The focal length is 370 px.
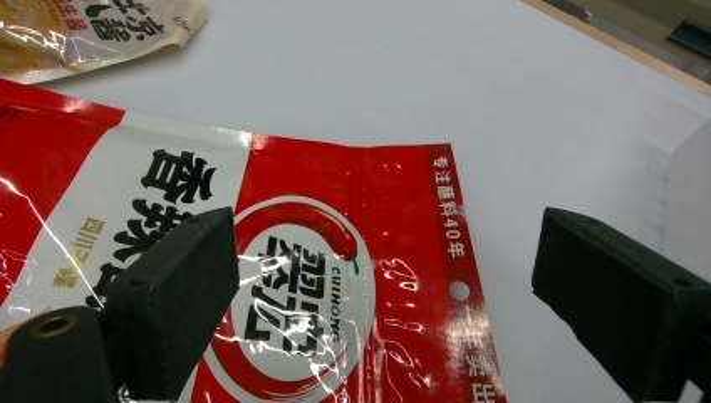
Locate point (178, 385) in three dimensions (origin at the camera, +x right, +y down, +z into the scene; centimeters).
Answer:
(-3.1, 3.2, 6.4)

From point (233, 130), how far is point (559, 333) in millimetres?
176

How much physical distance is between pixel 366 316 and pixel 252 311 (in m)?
0.042

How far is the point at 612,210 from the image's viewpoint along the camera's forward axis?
8.22 inches

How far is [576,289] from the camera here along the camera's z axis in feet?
0.271

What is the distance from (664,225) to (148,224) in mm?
268

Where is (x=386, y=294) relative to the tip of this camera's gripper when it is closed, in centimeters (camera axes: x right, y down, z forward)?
(0.4, 3.0, 3.0)

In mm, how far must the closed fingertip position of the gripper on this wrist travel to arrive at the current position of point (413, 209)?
58

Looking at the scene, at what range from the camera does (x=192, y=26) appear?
0.721 feet

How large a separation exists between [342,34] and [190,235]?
0.218 metres

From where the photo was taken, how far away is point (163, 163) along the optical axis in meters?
0.152

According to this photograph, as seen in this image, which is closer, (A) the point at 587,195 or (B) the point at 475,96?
(A) the point at 587,195

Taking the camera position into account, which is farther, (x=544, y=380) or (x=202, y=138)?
(x=202, y=138)

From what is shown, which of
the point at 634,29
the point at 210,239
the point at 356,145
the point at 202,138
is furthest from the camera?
the point at 634,29

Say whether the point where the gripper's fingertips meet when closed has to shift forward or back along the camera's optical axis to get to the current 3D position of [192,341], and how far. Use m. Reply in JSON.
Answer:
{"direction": "back", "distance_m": 0.044}

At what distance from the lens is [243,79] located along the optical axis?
205 millimetres

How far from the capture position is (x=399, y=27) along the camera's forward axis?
275 mm

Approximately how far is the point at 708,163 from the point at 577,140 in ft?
0.215

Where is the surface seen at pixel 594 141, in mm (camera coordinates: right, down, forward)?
(162, -40, 244)

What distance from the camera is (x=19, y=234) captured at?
0.116 meters

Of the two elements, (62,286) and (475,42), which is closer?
(62,286)

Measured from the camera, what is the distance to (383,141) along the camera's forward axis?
20.0cm

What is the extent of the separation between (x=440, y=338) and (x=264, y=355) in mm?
63

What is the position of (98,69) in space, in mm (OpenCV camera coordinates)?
(-132, -67, 185)

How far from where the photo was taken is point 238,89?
0.654ft

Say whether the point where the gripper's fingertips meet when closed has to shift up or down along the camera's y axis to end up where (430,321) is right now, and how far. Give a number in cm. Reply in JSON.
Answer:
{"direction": "down", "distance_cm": 3.9}

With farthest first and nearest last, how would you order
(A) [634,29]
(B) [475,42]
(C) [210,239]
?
1. (A) [634,29]
2. (B) [475,42]
3. (C) [210,239]
